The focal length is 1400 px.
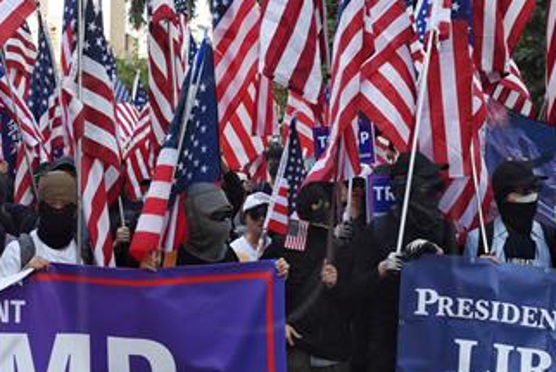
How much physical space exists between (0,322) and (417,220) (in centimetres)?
246

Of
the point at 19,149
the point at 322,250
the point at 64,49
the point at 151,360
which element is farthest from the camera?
the point at 19,149

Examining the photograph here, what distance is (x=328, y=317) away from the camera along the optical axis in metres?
7.97

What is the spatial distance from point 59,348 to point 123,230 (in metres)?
1.87

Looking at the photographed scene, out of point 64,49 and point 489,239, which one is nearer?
point 489,239

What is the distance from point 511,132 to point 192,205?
3.22m

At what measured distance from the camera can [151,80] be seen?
11458mm

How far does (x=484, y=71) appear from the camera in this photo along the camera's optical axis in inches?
404

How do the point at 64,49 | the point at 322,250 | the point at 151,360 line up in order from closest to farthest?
the point at 151,360
the point at 322,250
the point at 64,49

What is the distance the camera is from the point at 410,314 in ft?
24.8

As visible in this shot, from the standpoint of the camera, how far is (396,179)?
26.1 feet

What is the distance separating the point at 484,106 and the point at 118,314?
3.42m

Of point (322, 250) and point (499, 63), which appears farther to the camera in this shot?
point (499, 63)

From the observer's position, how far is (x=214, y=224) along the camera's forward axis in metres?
7.79

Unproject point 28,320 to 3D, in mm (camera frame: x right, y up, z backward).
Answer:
(-1212, -654, -6770)

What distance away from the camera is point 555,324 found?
24.4 ft

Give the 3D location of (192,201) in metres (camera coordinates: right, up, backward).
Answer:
(-0.48, -0.09, -7.79)

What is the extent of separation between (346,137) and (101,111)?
1.59 m

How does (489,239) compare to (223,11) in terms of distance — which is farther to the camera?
(223,11)

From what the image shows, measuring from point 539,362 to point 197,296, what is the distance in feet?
6.14

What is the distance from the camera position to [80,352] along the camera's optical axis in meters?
6.81

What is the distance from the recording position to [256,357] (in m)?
6.99

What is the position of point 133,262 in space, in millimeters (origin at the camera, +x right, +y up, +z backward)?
(-875, -461, -8472)
